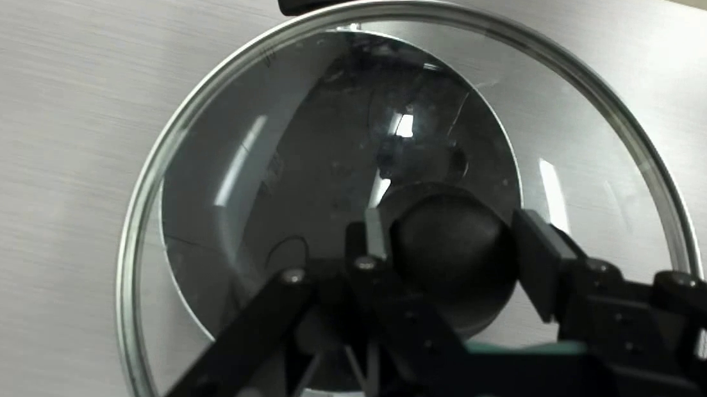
**Between the point at (500,24) and the point at (7,91), what's closest to the camera?**
The point at (500,24).

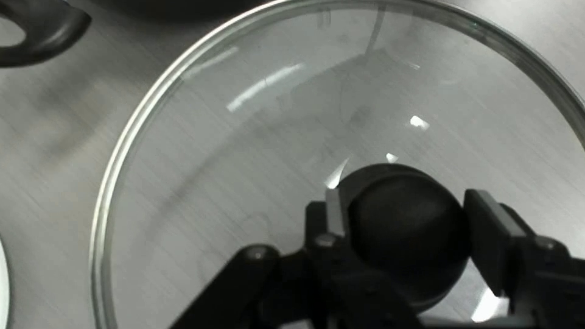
**Between the point at (84,150) and the point at (87,24), what's closest to the camera?**
The point at (87,24).

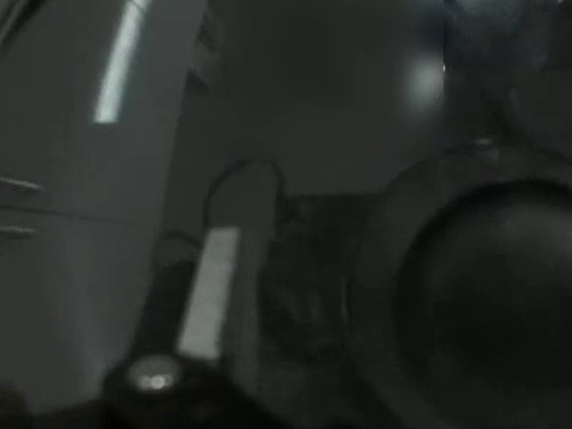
**Between the point at (237,331) and the point at (240,213), what's closest to the camera?**
The point at (237,331).

